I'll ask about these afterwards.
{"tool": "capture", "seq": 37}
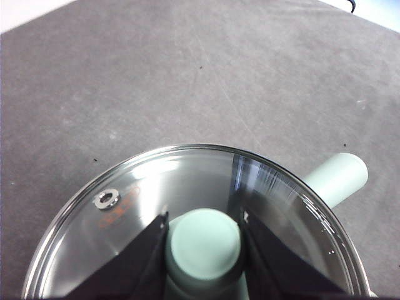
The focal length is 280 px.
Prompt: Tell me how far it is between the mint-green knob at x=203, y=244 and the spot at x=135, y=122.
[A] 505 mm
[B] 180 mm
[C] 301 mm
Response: [C] 301 mm

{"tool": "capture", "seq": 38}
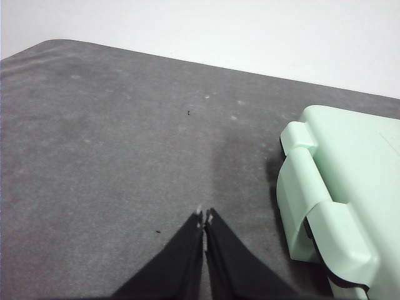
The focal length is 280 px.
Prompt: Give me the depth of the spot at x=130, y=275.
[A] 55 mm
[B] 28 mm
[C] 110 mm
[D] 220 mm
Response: [D] 220 mm

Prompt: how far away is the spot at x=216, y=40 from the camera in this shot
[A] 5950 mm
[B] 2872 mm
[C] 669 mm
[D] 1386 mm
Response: [C] 669 mm

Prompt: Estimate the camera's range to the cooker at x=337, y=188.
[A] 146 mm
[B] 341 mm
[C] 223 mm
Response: [C] 223 mm

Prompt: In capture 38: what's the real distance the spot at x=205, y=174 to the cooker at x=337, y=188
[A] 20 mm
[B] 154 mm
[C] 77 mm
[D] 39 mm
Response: [B] 154 mm

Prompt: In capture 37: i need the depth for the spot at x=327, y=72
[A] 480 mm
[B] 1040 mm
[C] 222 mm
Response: [A] 480 mm

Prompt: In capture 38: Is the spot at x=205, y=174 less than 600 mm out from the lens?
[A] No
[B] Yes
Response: [B] Yes

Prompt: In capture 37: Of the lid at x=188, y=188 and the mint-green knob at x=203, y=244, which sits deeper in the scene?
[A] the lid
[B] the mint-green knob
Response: [A] the lid

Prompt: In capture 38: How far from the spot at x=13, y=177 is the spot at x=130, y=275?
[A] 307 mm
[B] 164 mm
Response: [B] 164 mm

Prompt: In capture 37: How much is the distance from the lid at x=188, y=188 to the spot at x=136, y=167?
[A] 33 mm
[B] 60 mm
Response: [A] 33 mm

